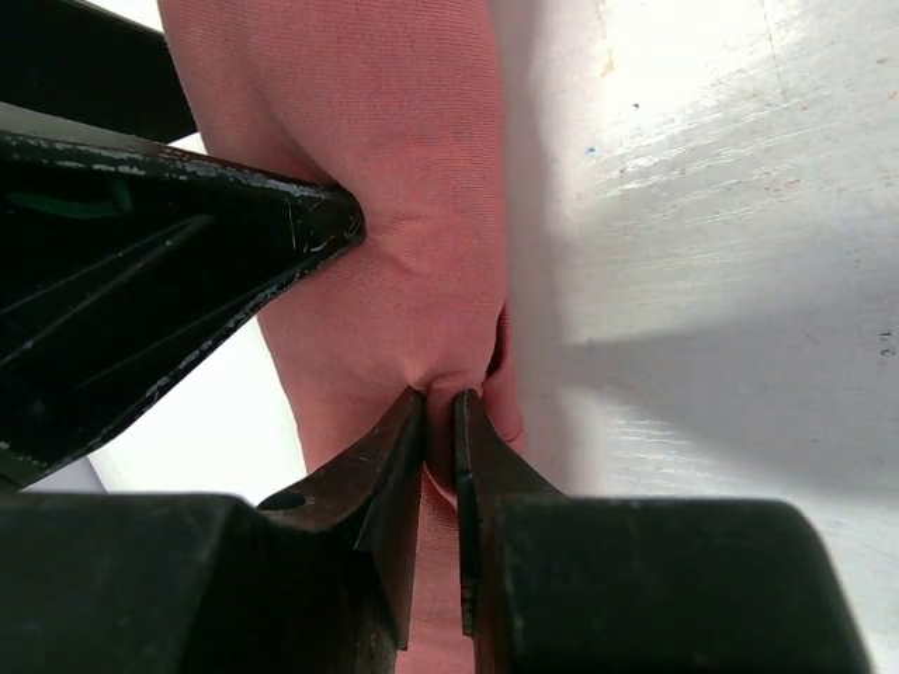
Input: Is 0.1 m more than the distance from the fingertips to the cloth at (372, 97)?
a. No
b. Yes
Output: b. Yes
